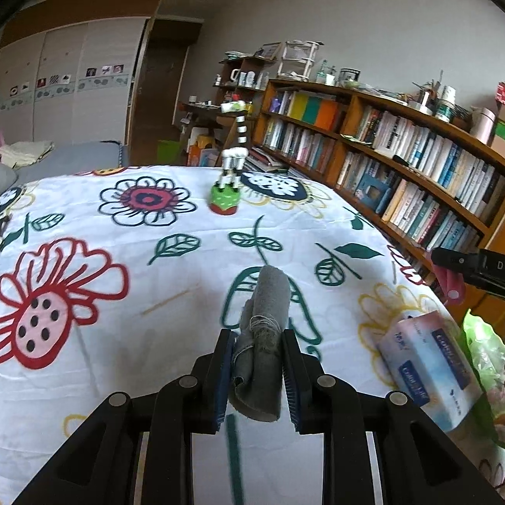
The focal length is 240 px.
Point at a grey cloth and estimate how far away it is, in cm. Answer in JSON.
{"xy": [256, 356], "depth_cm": 10.7}
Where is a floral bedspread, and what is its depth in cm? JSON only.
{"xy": [116, 277], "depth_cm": 20.4}
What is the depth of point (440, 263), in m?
0.184
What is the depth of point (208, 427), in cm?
6.5
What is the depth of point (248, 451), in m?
0.132
